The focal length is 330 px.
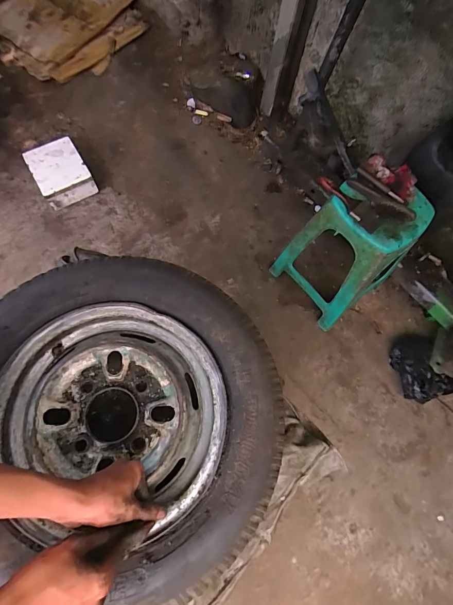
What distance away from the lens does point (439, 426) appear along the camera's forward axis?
1.119 m

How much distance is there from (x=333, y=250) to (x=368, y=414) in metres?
0.624

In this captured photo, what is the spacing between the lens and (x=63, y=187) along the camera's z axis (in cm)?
138.4

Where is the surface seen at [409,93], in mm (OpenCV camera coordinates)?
(593, -676, 1066)

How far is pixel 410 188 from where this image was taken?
870 mm

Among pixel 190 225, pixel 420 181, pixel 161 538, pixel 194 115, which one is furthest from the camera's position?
pixel 194 115

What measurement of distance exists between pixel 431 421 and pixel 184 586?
1.037 metres

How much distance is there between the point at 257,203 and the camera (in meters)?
1.404

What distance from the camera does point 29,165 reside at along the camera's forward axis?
1327 millimetres

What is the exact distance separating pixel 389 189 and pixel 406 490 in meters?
0.925

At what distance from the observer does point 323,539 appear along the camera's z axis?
0.999m

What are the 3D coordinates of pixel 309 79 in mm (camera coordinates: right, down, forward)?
(276, -739, 1091)

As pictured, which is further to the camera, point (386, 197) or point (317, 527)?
point (317, 527)

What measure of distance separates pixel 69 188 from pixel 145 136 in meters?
0.424

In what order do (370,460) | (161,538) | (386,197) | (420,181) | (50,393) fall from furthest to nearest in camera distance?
(370,460), (420,181), (386,197), (50,393), (161,538)

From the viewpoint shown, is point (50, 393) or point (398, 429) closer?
point (50, 393)

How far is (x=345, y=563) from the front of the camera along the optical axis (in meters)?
0.979

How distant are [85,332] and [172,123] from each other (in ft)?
4.486

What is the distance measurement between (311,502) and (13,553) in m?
0.864

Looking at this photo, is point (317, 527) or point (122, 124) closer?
point (317, 527)

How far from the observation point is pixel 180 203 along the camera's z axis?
1.395 metres

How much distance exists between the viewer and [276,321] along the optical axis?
1.230 meters

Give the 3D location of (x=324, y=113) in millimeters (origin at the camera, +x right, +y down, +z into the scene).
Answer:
(329, -635, 1104)
